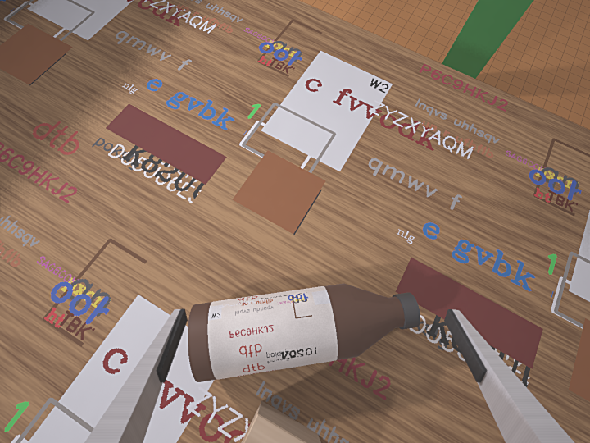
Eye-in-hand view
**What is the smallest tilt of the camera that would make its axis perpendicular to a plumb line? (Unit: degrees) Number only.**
70

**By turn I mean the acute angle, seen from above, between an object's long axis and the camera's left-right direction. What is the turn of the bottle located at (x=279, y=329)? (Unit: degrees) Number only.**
8

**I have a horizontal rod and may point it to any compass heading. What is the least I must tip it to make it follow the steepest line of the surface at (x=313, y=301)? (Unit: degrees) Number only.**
33

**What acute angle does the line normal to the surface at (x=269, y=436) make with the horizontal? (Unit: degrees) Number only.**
90

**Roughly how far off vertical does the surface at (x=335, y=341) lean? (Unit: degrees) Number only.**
59

